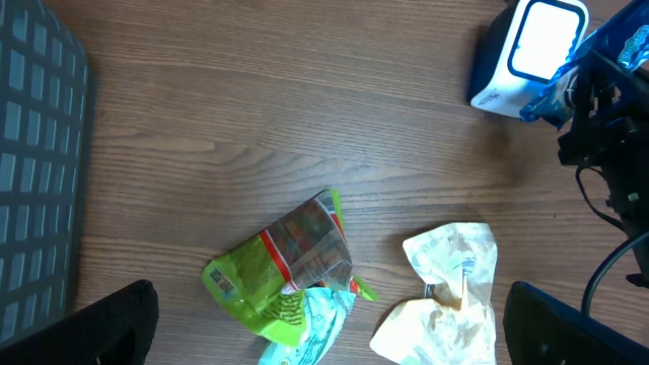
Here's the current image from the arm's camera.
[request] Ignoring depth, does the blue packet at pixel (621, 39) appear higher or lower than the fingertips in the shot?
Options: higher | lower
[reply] higher
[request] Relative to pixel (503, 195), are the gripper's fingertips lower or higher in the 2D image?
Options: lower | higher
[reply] lower
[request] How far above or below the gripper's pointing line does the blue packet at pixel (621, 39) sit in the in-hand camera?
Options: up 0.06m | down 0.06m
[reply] up 0.06m
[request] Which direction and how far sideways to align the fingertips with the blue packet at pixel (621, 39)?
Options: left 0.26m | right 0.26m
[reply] right 0.26m
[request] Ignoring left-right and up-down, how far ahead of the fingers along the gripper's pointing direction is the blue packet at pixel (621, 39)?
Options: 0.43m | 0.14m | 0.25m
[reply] 0.25m
